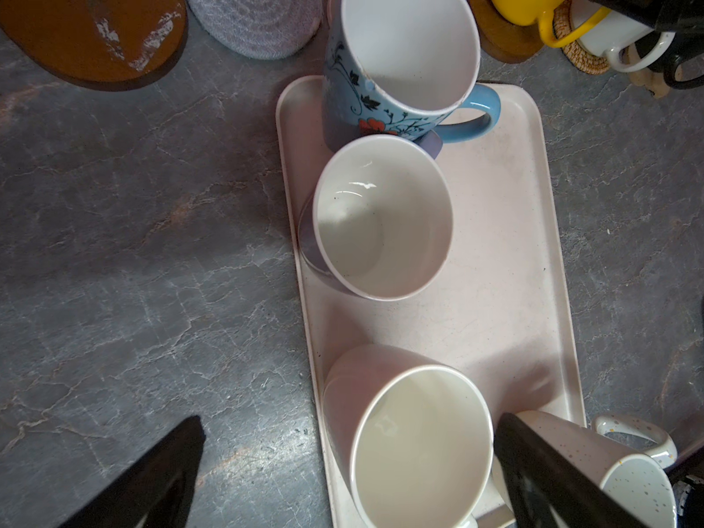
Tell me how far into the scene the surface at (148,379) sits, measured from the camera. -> 20.1 centimeters
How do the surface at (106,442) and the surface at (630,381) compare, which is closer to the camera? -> the surface at (106,442)
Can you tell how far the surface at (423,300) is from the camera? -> 26.7 centimeters
